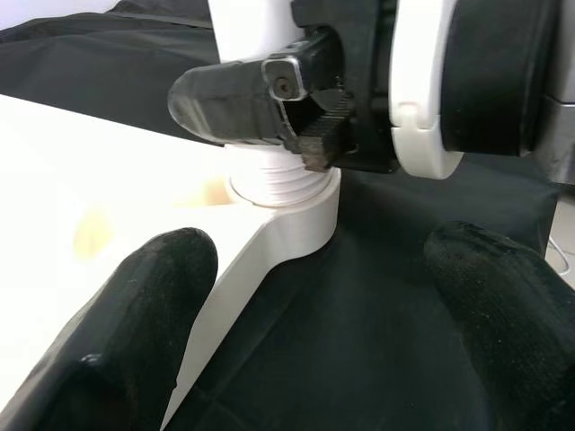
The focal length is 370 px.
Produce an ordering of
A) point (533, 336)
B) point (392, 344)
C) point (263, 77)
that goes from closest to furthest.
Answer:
point (533, 336) < point (263, 77) < point (392, 344)

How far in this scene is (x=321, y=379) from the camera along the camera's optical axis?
143 mm

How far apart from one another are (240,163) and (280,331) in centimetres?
7.5

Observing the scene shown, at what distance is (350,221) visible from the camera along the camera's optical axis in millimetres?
205

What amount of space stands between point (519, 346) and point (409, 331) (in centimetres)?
9.4

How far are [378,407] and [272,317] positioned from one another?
2.27 inches

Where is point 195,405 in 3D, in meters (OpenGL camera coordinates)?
(-0.037, -0.073, -0.140)

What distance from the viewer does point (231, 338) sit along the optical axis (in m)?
0.161

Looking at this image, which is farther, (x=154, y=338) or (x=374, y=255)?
(x=374, y=255)

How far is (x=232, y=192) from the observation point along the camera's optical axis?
0.547ft

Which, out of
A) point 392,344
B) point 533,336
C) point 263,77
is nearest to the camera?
point 533,336

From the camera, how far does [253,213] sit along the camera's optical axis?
0.160 meters

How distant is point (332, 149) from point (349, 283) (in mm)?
96

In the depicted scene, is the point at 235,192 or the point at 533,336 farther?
the point at 235,192

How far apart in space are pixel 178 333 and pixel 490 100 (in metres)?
0.079

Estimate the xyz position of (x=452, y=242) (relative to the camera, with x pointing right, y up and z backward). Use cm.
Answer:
(3.7, -0.6, -8.5)

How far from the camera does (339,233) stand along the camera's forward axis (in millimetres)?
199

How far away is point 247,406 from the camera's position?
0.138m

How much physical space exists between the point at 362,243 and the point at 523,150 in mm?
119

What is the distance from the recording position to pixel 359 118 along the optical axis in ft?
0.291

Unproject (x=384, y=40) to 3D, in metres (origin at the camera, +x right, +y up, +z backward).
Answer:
(0.020, 0.038, -0.079)

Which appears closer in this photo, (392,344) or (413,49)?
(413,49)

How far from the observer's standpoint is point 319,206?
0.162 m
